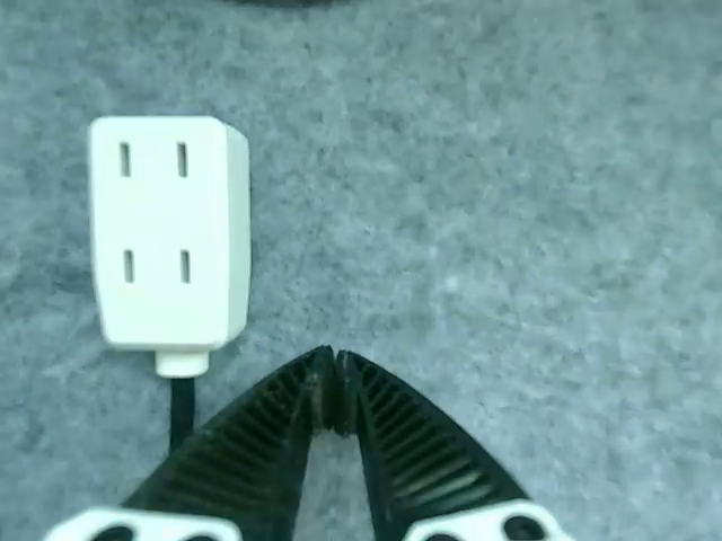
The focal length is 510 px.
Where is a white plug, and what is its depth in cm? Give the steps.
Position in the image: (169, 175)
Opposite edges: (168, 118), (172, 377)
Apparent size = √((172 − 168)² + (377 − 118)²) = 259 px
Physical size ≈ 6.0 cm
Depth = focal length × physical size / apparent size = 510 × 6.0 / 259 = 11.8 cm
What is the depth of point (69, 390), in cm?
13.0
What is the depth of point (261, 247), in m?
0.131
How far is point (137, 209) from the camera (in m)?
0.111
